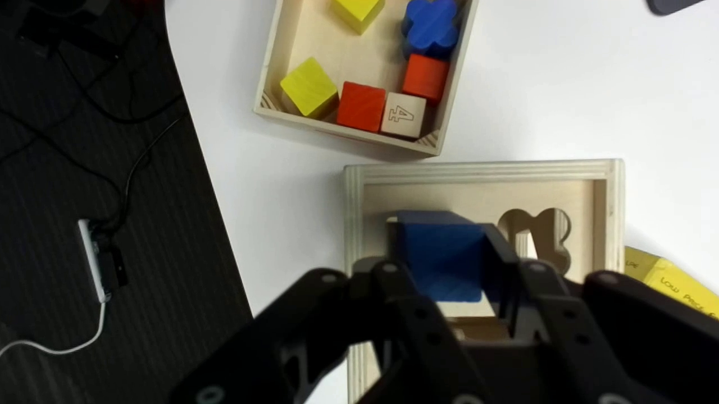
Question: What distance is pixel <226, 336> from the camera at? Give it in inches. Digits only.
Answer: 44.2

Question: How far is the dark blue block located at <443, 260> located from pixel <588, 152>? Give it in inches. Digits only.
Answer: 10.0

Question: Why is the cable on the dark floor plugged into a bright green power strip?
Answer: The strip on the floor that the cables run to is white, not bright green.

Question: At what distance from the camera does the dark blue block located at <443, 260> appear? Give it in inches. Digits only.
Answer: 6.2

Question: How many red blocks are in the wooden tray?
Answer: Two red blocks

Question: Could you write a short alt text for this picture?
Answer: A black gripper holds a blue block over a wooden box with cut-out shapes, beside a tray of colorful blocks on a white table.

